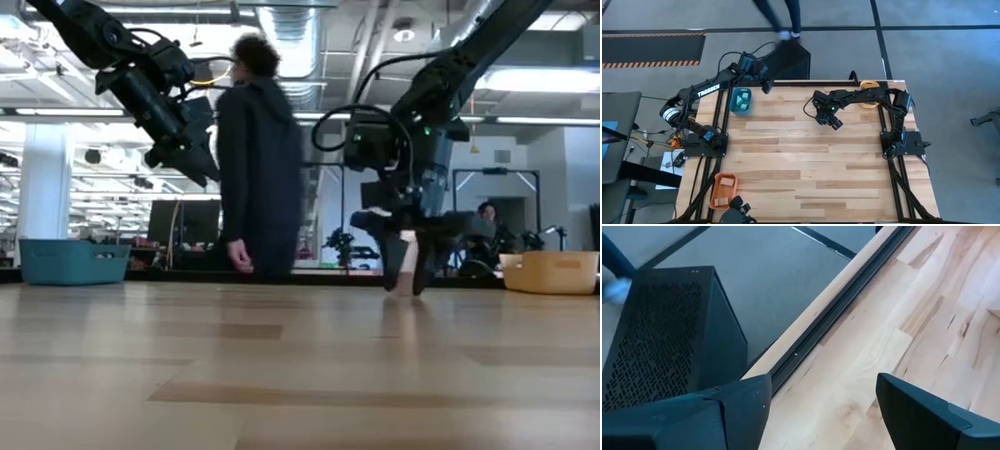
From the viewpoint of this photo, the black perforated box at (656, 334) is 62.2 cm away.
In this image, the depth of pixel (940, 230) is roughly 41.2 cm.
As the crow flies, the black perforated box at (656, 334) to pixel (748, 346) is 63.9 cm.
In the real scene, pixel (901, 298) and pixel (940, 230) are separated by 17.8 cm, point to point.
